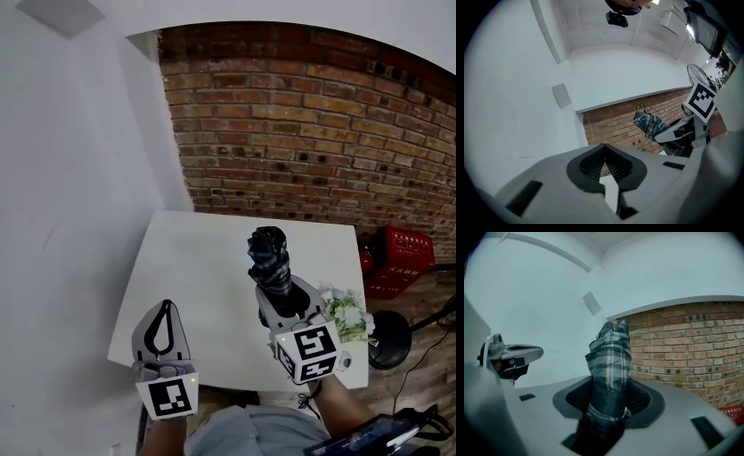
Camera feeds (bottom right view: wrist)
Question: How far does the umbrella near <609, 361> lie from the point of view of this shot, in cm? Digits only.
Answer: 9.4

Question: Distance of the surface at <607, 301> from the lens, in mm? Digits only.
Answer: 712

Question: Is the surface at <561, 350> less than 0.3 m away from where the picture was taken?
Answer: No

